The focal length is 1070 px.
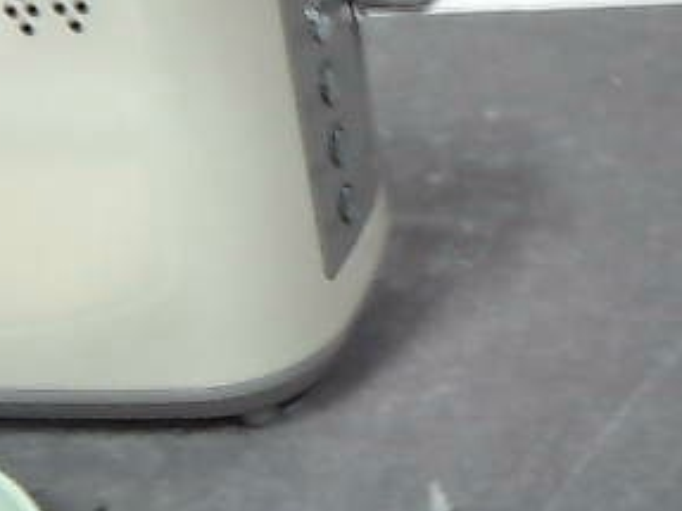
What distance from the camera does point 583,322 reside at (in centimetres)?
39.6

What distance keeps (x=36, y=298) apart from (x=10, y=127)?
0.058 m

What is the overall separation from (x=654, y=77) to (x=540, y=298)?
0.249 meters

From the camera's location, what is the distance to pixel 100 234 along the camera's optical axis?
328mm

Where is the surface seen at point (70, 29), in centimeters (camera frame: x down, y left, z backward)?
(-5.9, 7.1, -29.7)

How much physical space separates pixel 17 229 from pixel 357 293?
0.117m

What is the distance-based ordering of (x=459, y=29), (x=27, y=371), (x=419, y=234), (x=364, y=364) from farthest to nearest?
1. (x=459, y=29)
2. (x=419, y=234)
3. (x=364, y=364)
4. (x=27, y=371)

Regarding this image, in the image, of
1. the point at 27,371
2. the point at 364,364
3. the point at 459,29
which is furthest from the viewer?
the point at 459,29

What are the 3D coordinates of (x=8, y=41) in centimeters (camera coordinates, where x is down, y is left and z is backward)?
(-5.7, 8.8, -30.2)

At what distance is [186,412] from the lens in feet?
1.186

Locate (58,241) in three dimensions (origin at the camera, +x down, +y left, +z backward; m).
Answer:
(-0.004, 0.084, -0.332)

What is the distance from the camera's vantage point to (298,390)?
1.197 feet

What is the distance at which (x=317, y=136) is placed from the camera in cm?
34.5

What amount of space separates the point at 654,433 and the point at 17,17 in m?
0.222

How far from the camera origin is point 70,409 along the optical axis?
370mm

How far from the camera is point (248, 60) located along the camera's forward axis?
1.025 ft

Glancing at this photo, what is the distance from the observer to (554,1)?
752mm

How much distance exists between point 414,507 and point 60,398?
127 mm

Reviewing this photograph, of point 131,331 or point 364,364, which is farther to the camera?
point 364,364

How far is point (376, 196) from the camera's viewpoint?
40.4 cm

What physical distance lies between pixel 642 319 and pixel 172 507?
18.3cm

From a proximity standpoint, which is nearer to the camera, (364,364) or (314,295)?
(314,295)
